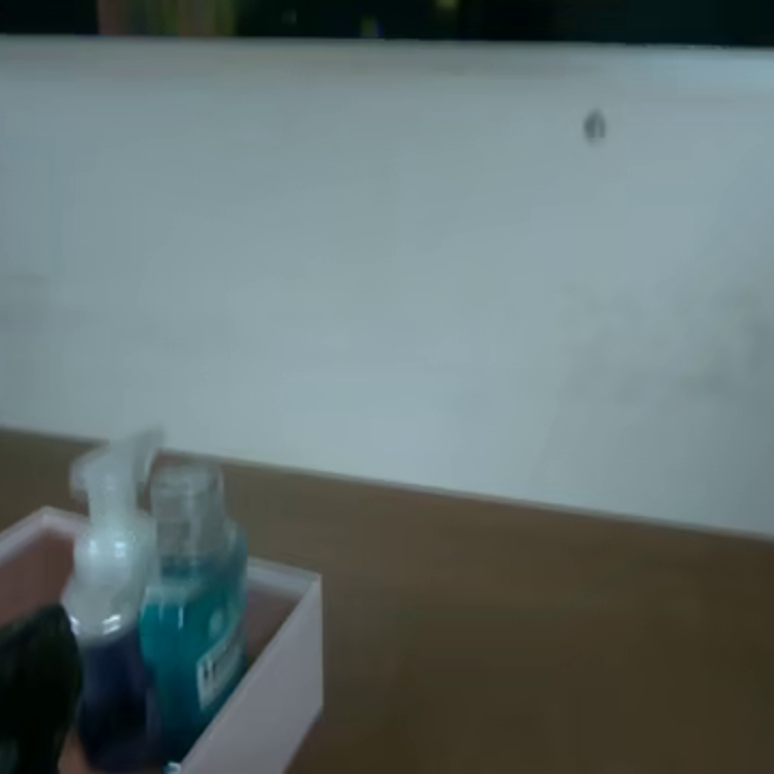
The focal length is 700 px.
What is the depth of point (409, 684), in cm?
44.1
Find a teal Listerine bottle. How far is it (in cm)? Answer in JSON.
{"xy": [192, 603], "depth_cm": 31.2}
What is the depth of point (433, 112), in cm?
56.0
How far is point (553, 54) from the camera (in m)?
0.524
